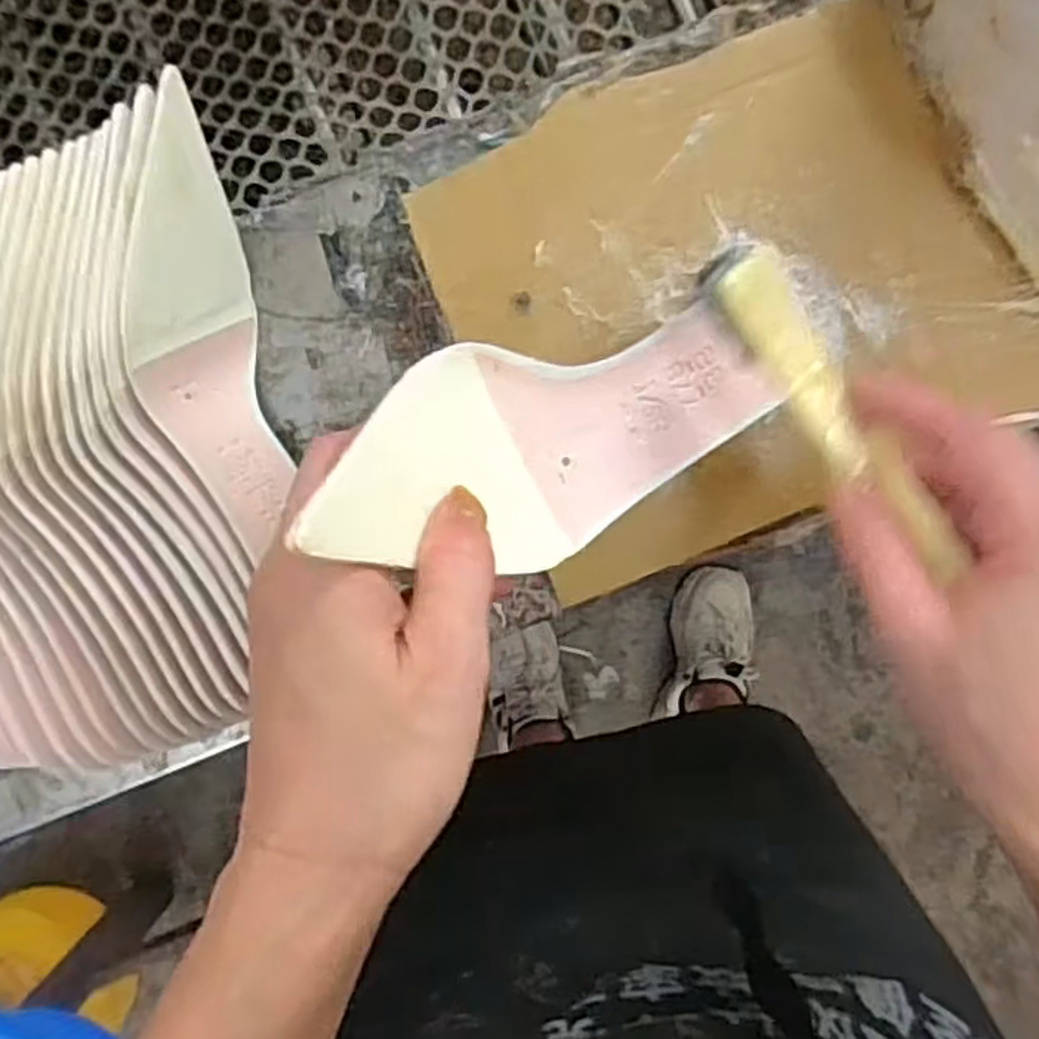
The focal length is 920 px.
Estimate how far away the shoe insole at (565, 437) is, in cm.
29.0
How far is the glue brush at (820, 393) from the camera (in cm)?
29.6
